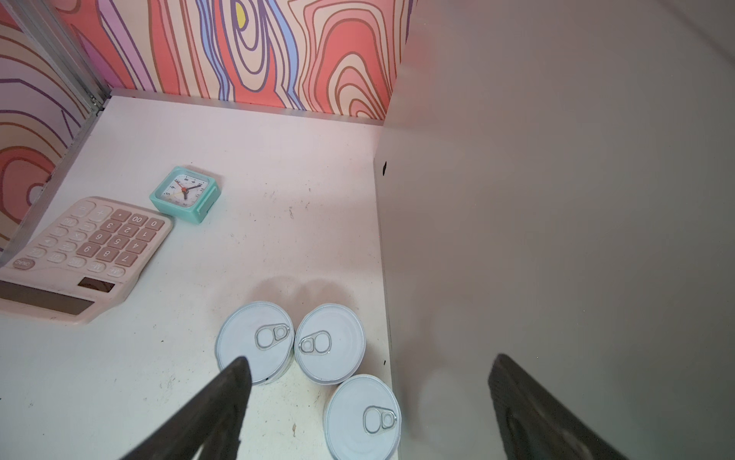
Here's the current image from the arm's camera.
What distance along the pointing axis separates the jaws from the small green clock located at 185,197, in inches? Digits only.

10.8

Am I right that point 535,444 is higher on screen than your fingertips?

no

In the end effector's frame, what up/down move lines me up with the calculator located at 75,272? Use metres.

down by 0.086

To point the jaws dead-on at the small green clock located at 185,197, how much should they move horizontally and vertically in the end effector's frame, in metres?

left by 0.251, then down by 0.038

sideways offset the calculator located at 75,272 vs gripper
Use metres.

left by 0.329

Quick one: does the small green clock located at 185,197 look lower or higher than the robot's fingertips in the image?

higher

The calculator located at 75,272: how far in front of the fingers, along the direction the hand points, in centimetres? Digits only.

17.9

